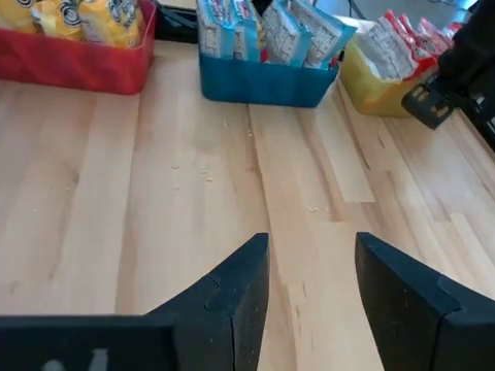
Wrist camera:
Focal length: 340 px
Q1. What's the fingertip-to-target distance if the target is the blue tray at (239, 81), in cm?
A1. roughly 35.7 cm

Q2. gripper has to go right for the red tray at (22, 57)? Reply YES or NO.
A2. NO

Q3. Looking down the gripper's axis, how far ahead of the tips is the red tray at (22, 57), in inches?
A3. Approximately 11.5 in.

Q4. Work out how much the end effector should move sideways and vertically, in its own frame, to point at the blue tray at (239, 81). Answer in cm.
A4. Left 6.7 cm, then up 3.3 cm.

